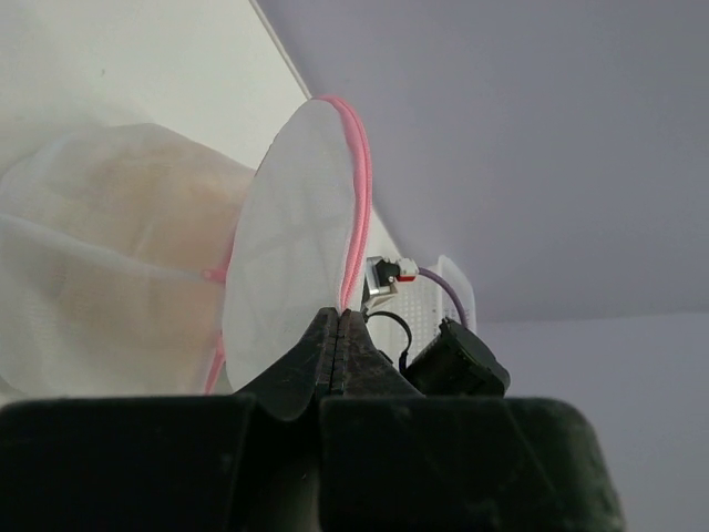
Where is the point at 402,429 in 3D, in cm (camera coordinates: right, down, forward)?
(0.3, 1.2, 3.2)

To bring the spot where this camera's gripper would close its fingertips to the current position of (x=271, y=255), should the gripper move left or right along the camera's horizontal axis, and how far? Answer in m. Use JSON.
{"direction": "left", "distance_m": 0.027}

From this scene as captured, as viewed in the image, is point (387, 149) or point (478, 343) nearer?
point (478, 343)

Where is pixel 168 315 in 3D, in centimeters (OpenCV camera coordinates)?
(-14.1, 3.2, 32.3)

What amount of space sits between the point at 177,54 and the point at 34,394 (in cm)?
30.5

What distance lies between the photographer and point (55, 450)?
3.1 cm

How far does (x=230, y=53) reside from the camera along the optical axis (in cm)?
45.9

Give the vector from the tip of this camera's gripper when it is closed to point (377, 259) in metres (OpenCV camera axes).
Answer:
(0.024, -0.028, 0.258)

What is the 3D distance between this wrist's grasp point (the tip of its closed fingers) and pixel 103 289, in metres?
0.217

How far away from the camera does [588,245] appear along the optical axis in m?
0.758

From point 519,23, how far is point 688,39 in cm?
17.9

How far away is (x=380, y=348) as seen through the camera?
2.390 ft

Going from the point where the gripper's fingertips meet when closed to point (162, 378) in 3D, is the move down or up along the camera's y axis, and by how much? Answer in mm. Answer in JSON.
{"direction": "down", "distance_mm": 61}

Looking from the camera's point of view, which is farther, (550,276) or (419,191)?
(550,276)

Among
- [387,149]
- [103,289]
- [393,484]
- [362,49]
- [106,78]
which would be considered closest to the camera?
[393,484]

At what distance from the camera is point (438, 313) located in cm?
71.4

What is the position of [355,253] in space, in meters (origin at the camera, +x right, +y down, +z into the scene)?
(-0.001, -0.006, 0.140)

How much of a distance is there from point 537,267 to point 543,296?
0.331 feet

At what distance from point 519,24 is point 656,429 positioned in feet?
2.365

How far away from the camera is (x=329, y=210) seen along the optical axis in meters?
0.147

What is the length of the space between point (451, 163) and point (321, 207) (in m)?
0.568

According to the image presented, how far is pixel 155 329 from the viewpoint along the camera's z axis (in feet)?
1.030

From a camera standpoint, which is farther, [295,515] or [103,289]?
[103,289]

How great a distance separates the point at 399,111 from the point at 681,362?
0.710m

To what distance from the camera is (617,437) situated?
31.03 inches

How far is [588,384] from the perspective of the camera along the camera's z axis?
86.2cm

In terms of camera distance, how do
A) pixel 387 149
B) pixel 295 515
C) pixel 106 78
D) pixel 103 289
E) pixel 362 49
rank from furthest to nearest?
1. pixel 387 149
2. pixel 362 49
3. pixel 106 78
4. pixel 103 289
5. pixel 295 515
